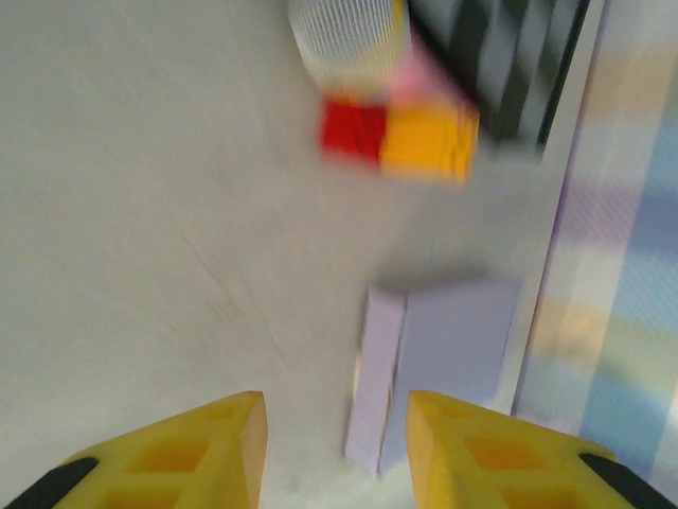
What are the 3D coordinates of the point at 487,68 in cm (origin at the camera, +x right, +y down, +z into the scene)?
(9.7, -11.8, 25.9)

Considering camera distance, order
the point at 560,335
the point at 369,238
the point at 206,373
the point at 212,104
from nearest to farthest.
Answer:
the point at 212,104 < the point at 206,373 < the point at 369,238 < the point at 560,335

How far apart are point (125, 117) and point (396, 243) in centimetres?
19.5

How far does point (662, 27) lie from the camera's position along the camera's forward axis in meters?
0.52

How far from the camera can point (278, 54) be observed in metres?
0.20

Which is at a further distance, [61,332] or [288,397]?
[288,397]

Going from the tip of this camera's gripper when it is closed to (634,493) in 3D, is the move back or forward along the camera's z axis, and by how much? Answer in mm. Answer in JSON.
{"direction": "back", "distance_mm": 39}

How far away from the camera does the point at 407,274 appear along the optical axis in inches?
12.54

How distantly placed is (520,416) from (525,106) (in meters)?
0.52

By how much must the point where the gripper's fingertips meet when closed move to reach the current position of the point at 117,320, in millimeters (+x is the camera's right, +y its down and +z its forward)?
(-91, -8, 80)

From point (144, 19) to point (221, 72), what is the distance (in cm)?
3.5

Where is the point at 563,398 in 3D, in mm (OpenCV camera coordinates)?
(340, 210, 608)

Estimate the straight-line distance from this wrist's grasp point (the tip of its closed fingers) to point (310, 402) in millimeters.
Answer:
190

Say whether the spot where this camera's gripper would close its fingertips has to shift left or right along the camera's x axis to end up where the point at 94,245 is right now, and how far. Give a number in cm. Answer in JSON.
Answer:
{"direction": "left", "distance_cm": 9.3}

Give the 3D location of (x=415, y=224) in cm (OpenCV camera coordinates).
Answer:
(6.2, -2.4, 31.2)

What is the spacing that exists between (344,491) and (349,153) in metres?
0.26

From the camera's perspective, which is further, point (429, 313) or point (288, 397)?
point (429, 313)

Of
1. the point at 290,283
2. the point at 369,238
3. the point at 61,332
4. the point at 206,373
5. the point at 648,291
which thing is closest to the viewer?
the point at 61,332

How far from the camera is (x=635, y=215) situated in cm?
54.3

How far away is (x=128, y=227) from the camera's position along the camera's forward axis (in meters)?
0.17

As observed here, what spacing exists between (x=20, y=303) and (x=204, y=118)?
0.331ft

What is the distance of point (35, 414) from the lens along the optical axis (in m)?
0.16

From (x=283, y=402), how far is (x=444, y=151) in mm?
173

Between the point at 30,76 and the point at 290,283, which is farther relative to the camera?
the point at 290,283

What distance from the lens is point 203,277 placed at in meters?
0.20

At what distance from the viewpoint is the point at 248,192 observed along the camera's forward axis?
8.04 inches

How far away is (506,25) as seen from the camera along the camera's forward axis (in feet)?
0.87
